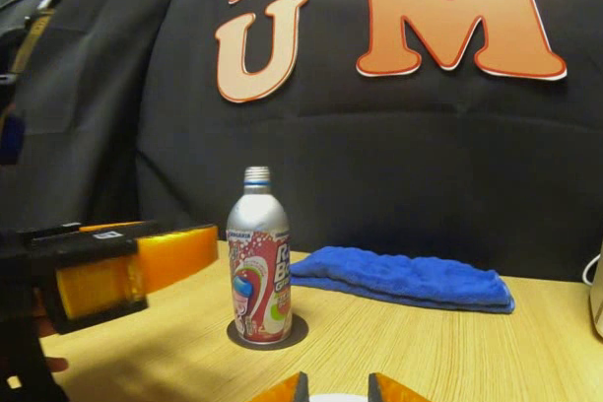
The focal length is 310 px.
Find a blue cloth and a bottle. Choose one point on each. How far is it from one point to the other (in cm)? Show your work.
Blue cloth: pixel (437, 283), depth ≈ 42.1 cm
Bottle: pixel (258, 217), depth ≈ 27.7 cm
Gap across the image ≈ 23.1 cm
Depth gap = 42.1 - 27.7 = 14.4 cm
Distance = sqrt(gap across the image^2 + depth gap^2) = sqrt(23.1^2 + 14.4^2) = 27.2 cm
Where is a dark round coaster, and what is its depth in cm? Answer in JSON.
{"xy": [298, 332], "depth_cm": 33.6}
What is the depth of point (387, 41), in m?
0.449
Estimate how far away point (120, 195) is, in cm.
88.1
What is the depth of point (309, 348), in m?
0.304
